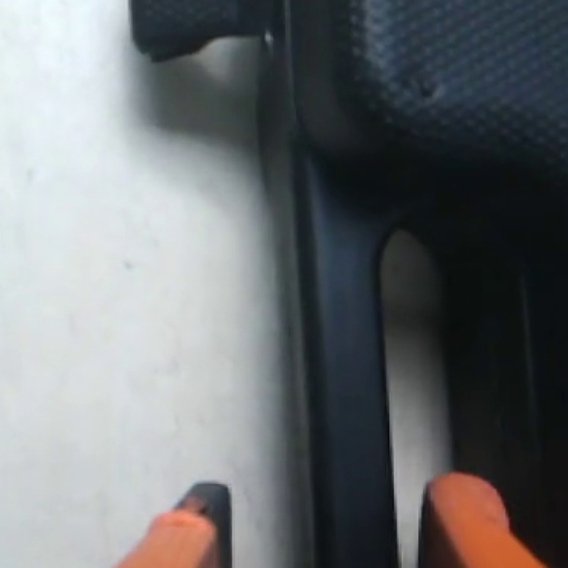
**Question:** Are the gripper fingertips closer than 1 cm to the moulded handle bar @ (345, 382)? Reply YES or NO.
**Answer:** NO

